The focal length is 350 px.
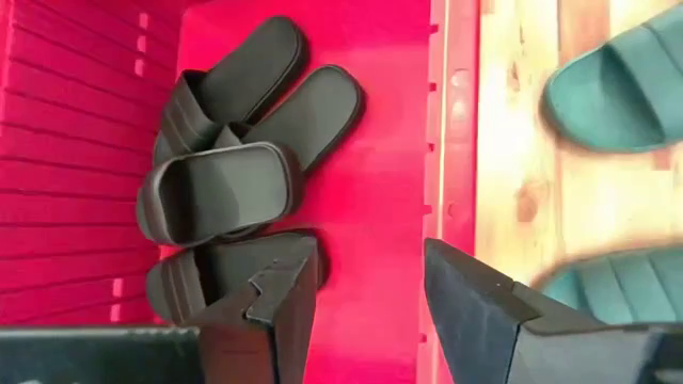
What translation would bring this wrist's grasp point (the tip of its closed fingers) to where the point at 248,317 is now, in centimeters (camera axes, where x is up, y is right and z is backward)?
(-0.2, -2.7, 5.0)

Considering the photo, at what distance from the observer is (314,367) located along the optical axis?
0.383m

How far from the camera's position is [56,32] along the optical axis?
1.152 feet

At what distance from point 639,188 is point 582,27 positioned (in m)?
0.161

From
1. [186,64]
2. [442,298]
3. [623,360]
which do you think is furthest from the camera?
[186,64]

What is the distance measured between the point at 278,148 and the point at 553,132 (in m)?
0.264

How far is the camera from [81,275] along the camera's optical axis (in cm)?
38.0

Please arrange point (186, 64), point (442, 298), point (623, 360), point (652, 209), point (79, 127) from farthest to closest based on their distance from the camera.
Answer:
point (186, 64)
point (79, 127)
point (652, 209)
point (442, 298)
point (623, 360)

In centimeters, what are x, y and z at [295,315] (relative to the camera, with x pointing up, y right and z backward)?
(-2.5, -1.0, -7.3)

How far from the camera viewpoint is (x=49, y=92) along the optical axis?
34.3cm

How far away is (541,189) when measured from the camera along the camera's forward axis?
33.0 centimetres

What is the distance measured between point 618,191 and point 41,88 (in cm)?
55.5

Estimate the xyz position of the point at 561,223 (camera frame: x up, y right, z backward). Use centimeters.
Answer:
(-2.7, 20.4, -32.2)

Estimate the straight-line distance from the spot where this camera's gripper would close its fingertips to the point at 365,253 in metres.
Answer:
0.269

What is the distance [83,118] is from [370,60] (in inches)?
12.66

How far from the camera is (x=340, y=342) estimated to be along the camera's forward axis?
37.6cm

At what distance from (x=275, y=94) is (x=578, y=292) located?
362mm

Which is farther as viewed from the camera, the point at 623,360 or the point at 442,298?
the point at 442,298

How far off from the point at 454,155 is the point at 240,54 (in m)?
0.343

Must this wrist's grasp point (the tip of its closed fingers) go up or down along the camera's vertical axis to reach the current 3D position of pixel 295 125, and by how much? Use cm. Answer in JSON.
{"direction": "up", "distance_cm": 9.4}

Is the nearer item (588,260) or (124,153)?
(588,260)

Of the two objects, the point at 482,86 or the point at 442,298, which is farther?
the point at 482,86

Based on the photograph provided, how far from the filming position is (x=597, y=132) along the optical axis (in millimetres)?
302

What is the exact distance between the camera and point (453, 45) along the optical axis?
15.8 centimetres

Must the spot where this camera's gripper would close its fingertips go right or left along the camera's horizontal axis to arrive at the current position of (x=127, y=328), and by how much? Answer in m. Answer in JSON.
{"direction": "left", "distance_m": 0.032}

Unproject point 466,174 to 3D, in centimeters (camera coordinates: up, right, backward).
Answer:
(0.9, 5.5, -15.4)

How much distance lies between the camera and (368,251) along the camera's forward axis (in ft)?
1.228
